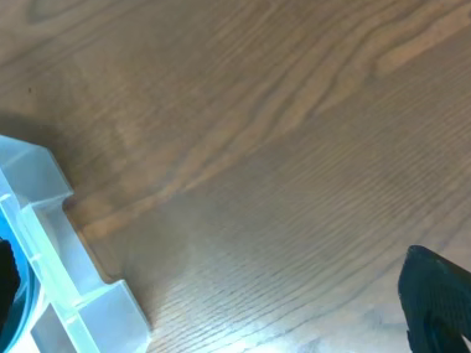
Query: How far in front of the end effector tip, along its axis, is the container @ column 91, row 321? Roughly is fine.
Result: 6 inches
Query: What would it take, sideways and vertically, for the arm to point at the container @ column 91, row 321? Roughly is fine.
Result: 3 inches to the left, 8 inches down
